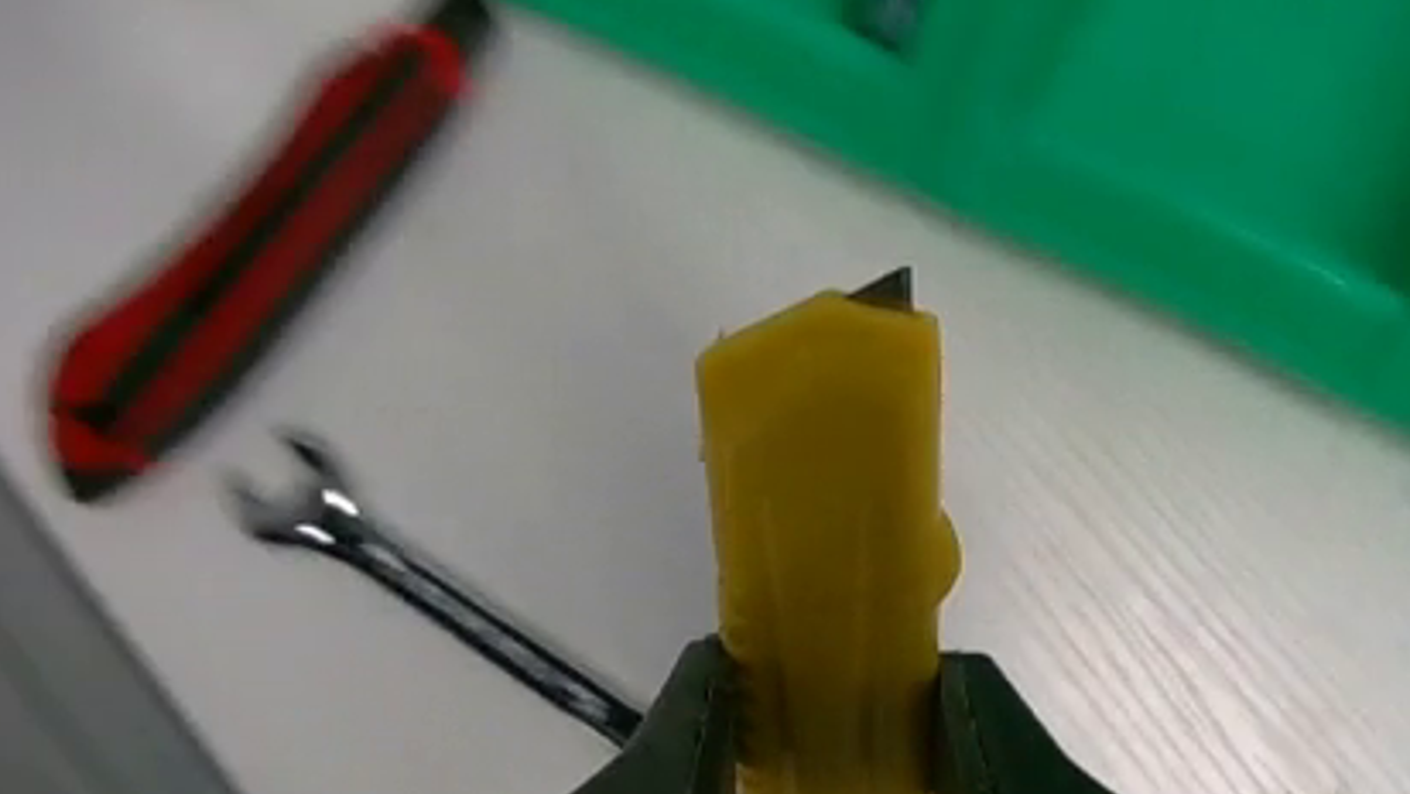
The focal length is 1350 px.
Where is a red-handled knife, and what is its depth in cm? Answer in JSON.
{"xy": [162, 350], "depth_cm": 32.1}
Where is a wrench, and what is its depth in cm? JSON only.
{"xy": [313, 515], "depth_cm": 33.2}
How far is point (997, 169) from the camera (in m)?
0.289
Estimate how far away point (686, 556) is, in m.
0.327
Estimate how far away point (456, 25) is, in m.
0.327
